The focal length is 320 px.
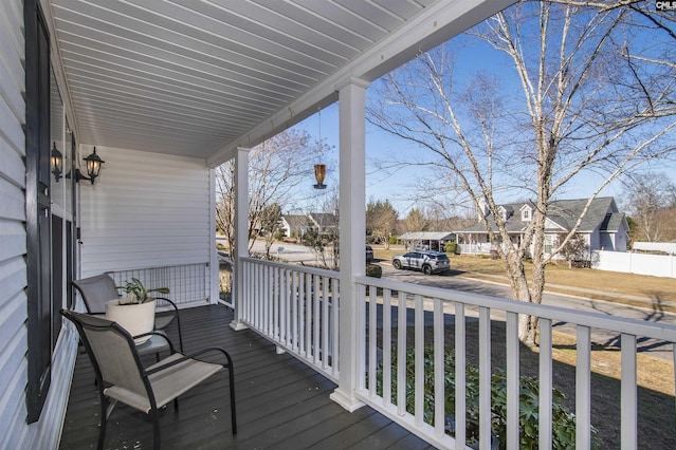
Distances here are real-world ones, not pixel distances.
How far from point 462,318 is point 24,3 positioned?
250 centimetres

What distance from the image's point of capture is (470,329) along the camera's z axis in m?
6.18

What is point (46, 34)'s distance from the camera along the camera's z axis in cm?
169

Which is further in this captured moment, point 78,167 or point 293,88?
point 78,167

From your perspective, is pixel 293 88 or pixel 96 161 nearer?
pixel 293 88

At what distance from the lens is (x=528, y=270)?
434 centimetres

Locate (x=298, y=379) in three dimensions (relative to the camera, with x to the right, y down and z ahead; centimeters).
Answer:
(-35, 139, 286)

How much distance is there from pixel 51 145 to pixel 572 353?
5.19 metres

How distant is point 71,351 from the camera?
2981 mm

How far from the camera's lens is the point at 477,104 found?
14.5 ft

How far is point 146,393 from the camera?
1.74 meters

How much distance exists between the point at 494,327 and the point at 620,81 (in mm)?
4740

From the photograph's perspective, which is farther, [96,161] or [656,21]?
[96,161]

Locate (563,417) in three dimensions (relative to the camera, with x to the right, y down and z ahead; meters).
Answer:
(1.42, 1.22, 2.01)

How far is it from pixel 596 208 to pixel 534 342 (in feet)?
8.95

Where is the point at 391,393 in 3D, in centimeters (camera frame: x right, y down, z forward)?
(42, 133, 250)

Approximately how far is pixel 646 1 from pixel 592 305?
2316 mm

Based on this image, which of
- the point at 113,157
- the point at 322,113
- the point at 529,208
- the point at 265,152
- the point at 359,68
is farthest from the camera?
the point at 265,152

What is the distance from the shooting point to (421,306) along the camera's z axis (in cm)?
201

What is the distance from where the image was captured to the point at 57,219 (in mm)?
2347

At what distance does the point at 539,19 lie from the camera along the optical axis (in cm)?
378

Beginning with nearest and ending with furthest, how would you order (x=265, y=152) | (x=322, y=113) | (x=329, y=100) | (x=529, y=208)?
1. (x=329, y=100)
2. (x=322, y=113)
3. (x=529, y=208)
4. (x=265, y=152)

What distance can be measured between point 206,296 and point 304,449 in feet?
14.3
